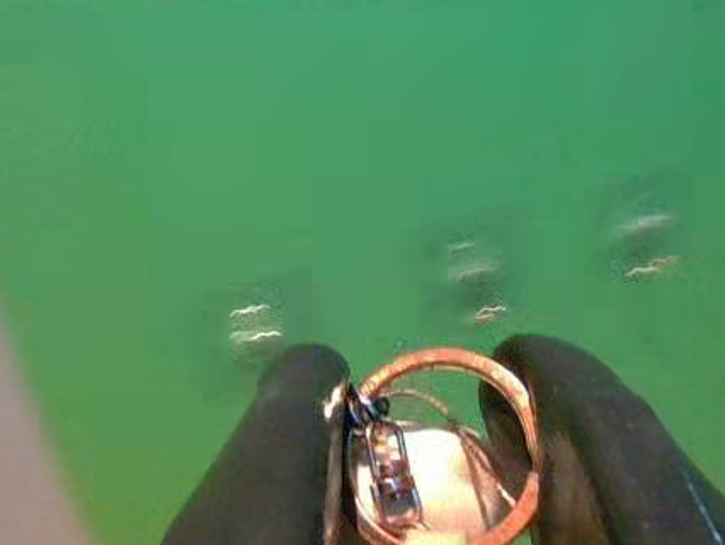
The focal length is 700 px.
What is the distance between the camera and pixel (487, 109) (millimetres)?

287 millimetres.

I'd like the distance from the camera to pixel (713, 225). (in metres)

0.34 metres.

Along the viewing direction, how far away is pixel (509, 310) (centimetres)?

32 centimetres.

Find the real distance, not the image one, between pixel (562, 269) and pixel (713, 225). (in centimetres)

8 centimetres.

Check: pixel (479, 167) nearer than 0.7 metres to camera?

Yes.

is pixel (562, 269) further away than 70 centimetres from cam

No.

